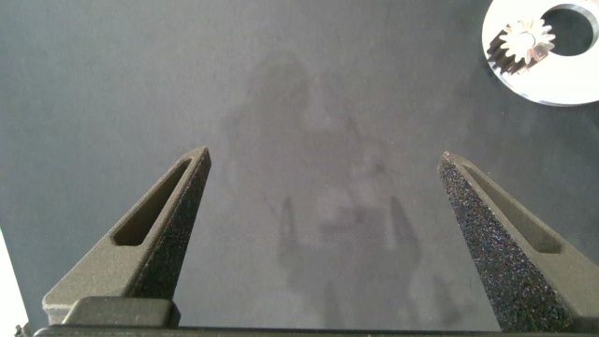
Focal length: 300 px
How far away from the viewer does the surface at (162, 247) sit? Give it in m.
Approx. 0.080 m
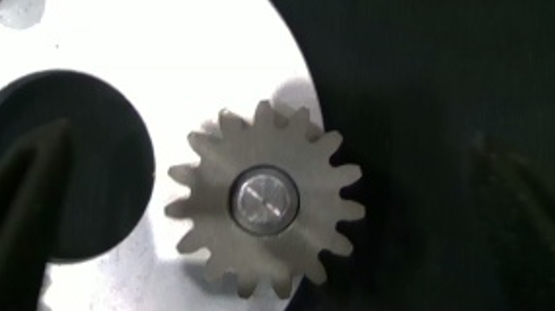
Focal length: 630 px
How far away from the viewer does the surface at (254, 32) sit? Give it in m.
Approx. 0.158 m
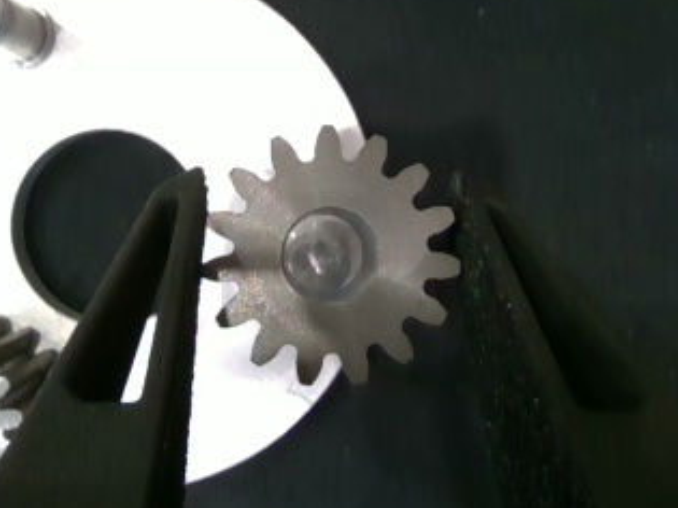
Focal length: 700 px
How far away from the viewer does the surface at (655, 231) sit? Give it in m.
Approx. 0.184 m
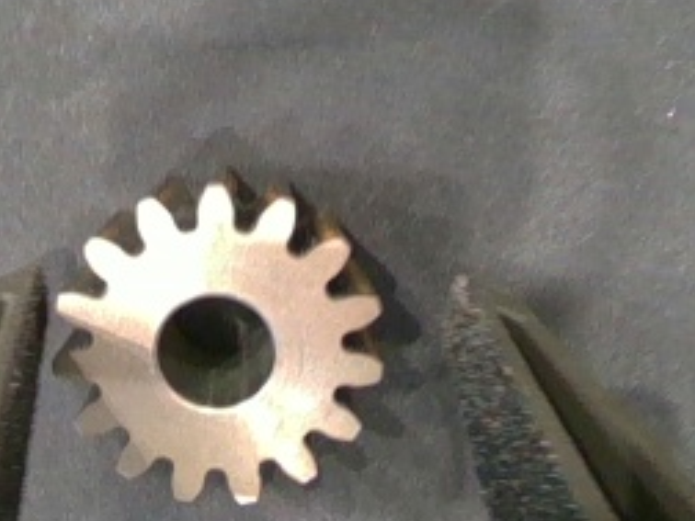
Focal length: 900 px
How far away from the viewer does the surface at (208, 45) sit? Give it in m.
Approx. 0.127 m
